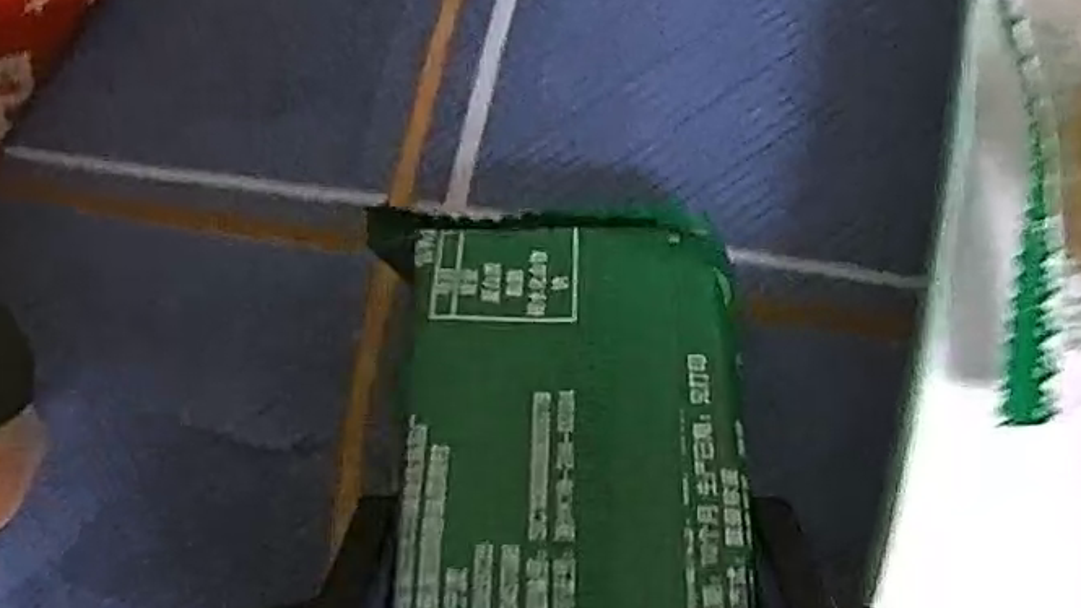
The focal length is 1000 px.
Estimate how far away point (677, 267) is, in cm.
12.3
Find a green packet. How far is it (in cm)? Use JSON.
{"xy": [576, 511], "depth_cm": 10.6}
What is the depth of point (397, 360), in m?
0.156
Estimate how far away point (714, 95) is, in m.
0.156
